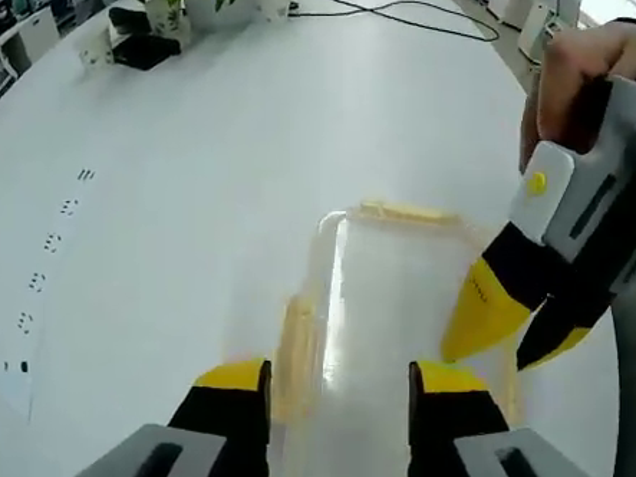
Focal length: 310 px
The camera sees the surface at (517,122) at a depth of 13.7 in.
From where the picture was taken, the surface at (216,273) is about 8.6 in away.
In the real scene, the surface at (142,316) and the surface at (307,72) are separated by 13.4 in, point to point.
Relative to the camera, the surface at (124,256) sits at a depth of 8.6 in.
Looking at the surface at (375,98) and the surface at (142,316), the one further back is the surface at (375,98).
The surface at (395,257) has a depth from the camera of 9.2 in.
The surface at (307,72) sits 14.0 in from the camera.
